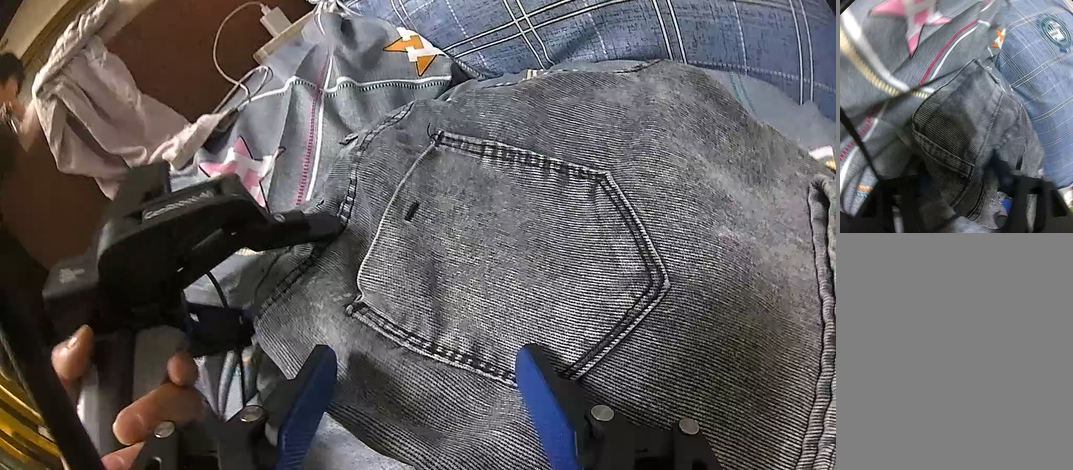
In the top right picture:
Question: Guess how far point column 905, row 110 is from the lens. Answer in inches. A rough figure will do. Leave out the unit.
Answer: 4

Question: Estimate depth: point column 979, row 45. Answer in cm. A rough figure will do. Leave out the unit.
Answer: 18

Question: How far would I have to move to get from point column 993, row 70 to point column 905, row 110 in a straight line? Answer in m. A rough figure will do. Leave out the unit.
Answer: 0.26

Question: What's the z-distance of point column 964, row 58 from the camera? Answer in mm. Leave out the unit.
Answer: 155

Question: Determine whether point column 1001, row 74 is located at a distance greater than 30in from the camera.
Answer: No.

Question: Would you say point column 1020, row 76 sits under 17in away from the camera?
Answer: Yes.

